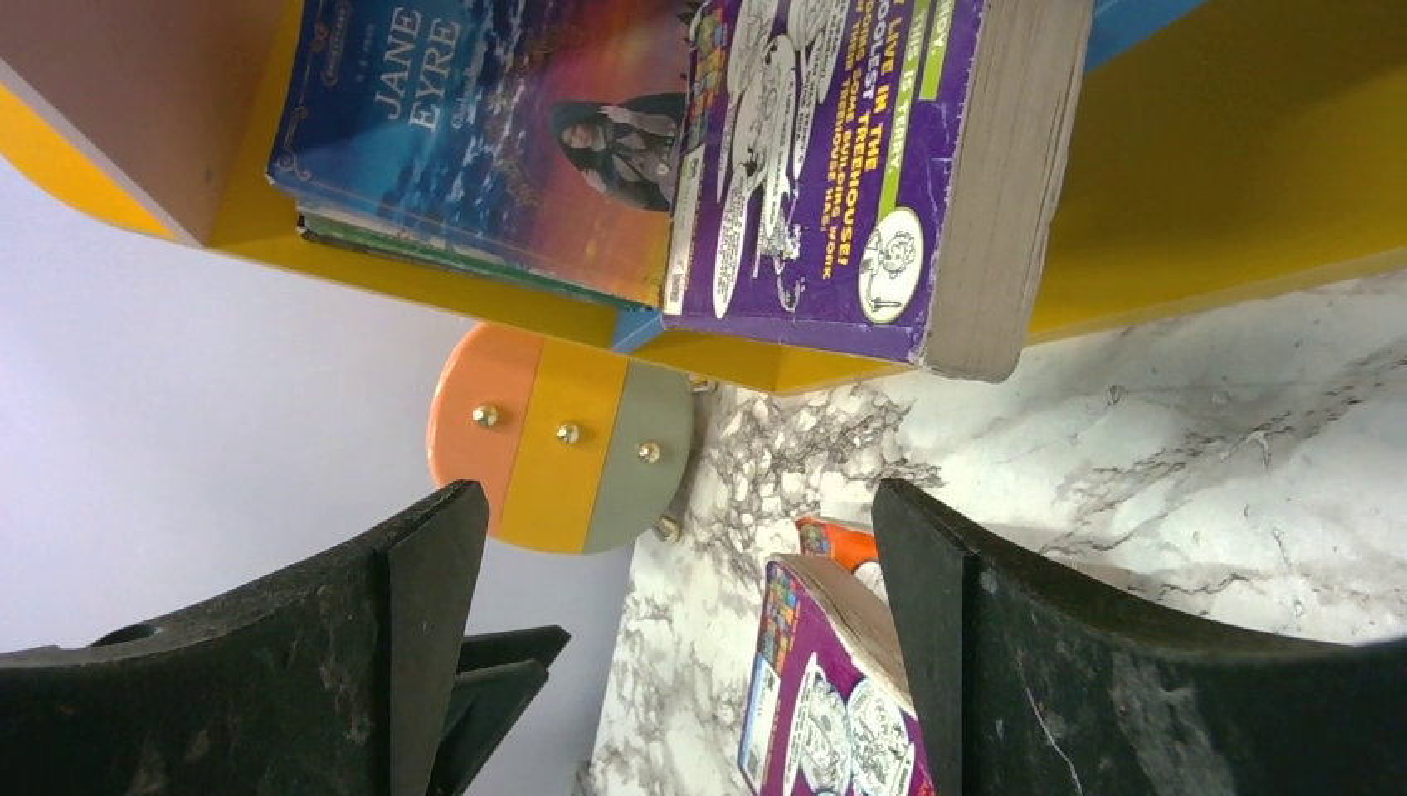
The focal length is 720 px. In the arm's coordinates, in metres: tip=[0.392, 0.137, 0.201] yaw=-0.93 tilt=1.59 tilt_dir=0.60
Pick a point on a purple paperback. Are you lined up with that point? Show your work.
Purple paperback: at (828, 78)
Going straight down, the gripper lands at: (1280, 637)
Offset right in the image ≈ 0.056 m (measured parallel to the ground, though from here the point appears left of the landing spot)
Offset up in the image ≈ 0.095 m
Image right, in the arm's axes = (cos(yaw), sin(yaw)) = (cos(-0.93), sin(-0.93)) = (0.598, -0.802)
Image up, in the arm's axes = (-sin(yaw), cos(yaw)) = (0.802, 0.598)
Move = offset right * image right + offset up * image up = 0.056 * (0.598, -0.802) + 0.095 * (0.802, 0.598) = (0.110, 0.012) m
New position = tip + move = (0.392, 0.137) + (0.110, 0.012) = (0.502, 0.149) m
Distance to move = sqrt(0.110^2 + 0.012^2) = 0.111 m
Lined up (within 0.02 m)? 0.111 >= 0.02, so no
